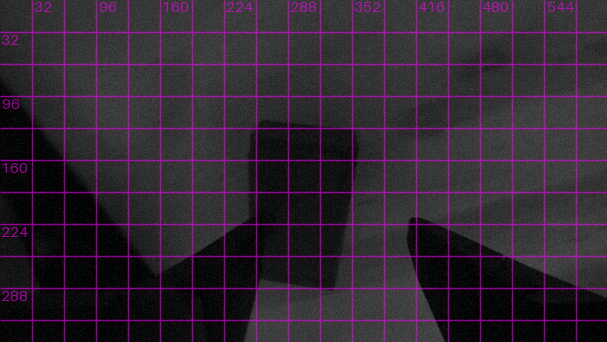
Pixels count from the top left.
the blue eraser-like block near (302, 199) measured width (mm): 35
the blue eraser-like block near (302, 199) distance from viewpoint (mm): 105
